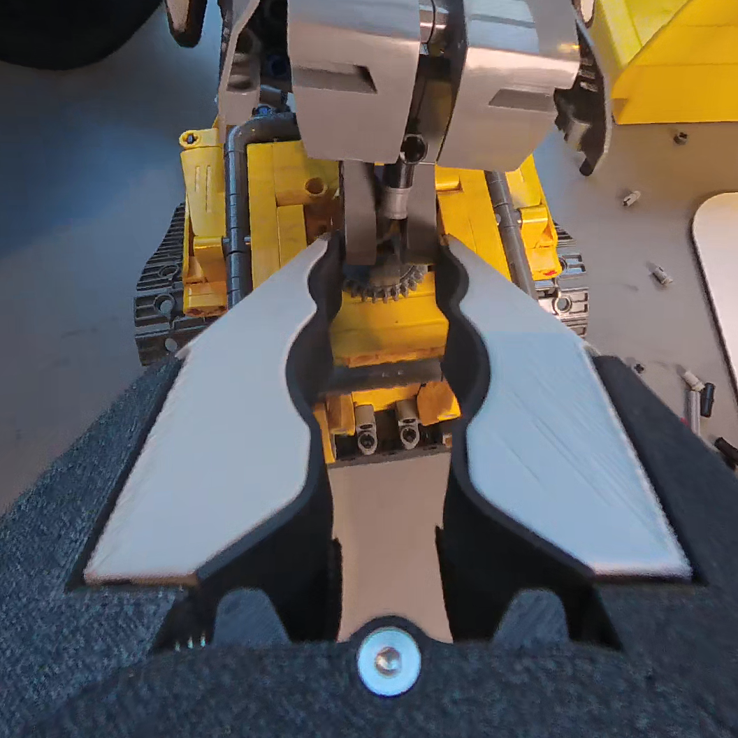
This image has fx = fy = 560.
between the surface at x=298, y=436 and the surface at x=393, y=236 which is further from camera

surface at x=393, y=236

Please estimate how far the surface at x=393, y=236 lies from the surface at x=210, y=688. Use millimetres. Digits only.

112

Which one is closer to the lens, the surface at x=4, y=153 or the surface at x=375, y=199, in this image?

surface at x=375, y=199

Could you estimate how far the surface at x=210, y=688 is from the camera in millimetres? Digits only.

55

For the log: distance between the surface at x=298, y=436 and the surface at x=375, y=199 in millimetres? Digits only.

77

